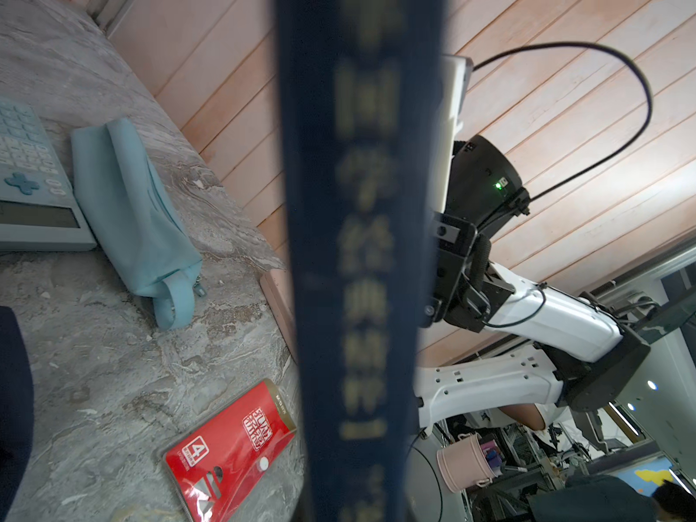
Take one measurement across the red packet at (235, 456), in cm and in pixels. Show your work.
True span ≈ 15.3 cm
Edge pixels: (181, 497), (290, 417)
Span in the image = sqrt((290 - 181)^2 + (497 - 417)^2) = 135 px
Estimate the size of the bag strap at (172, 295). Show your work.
True span ≈ 5.1 cm
Edge pixels: (169, 275), (178, 328)
Span in the image = sqrt((178 - 169)^2 + (328 - 275)^2) = 54 px
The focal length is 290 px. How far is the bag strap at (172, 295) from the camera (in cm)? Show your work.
Distance from the camera = focal length * true span / span in the image = 290 * 5.1 / 54 = 27.4 cm
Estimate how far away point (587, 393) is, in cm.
37.0
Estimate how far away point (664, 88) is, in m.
0.540
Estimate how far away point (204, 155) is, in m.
0.636
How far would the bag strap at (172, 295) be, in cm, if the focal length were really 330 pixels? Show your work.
Distance from the camera = focal length * true span / span in the image = 330 * 5.1 / 54 = 31.2 cm
